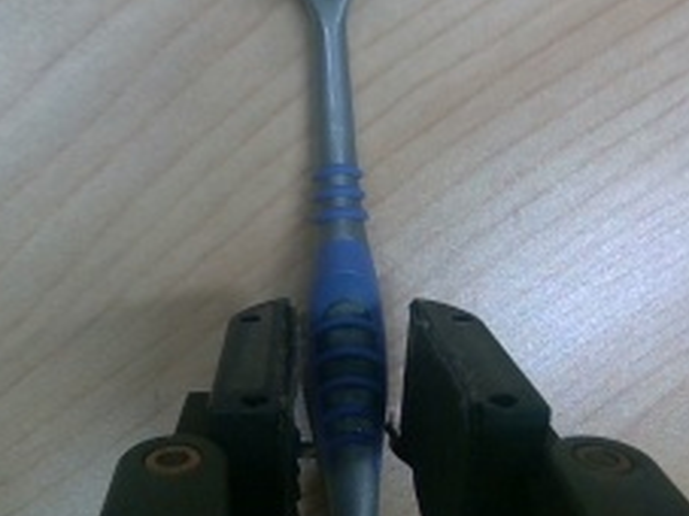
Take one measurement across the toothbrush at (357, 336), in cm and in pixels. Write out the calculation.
Real size ≈ 1.1 cm
Edges: (309, 338), (385, 335)
Size in the image = √((385 − 309)² + (338 − 335)²) = 76 px
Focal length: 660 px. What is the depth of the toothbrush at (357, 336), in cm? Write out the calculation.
Depth = focal length × real size ÷ size in the image = 660 × 1.1 ÷ 76 = 9.6 cm
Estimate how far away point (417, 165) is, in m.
0.11
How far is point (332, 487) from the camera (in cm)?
9.5
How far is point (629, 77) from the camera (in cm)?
11.2
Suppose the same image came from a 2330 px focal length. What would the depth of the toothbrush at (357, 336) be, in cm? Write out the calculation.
Depth = focal length × real size ÷ size in the image = 2330 × 1.1 ÷ 76 = 33.7 cm
